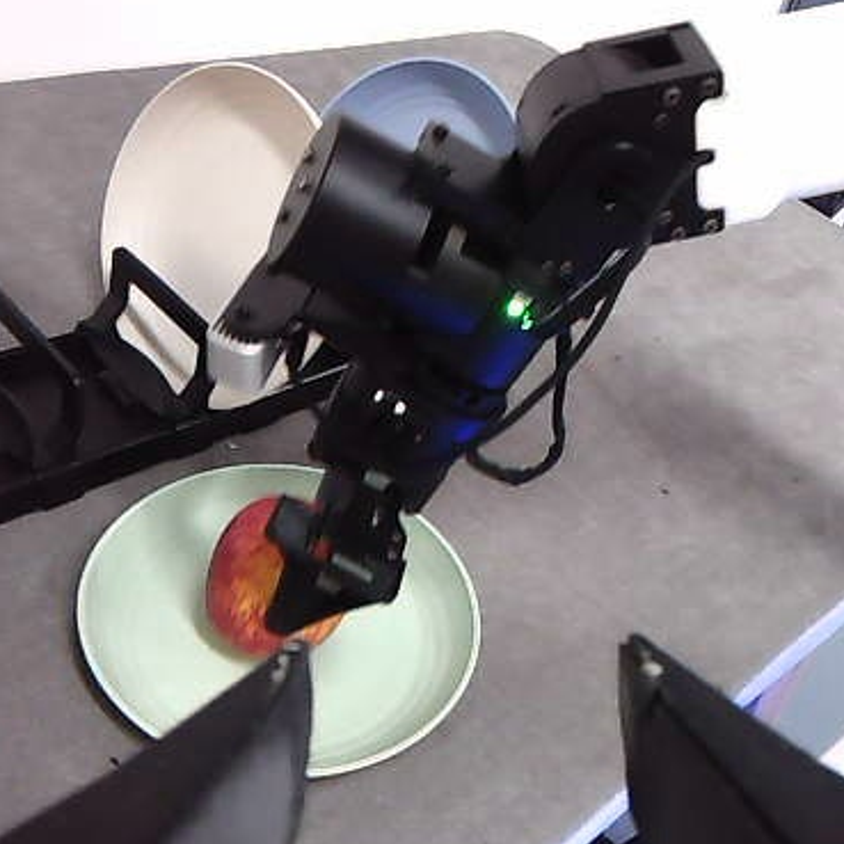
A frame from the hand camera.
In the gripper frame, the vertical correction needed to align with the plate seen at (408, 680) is 219 mm down.
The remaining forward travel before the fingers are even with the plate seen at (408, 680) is 344 mm.
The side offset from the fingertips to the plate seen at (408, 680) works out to 30 mm to the left.
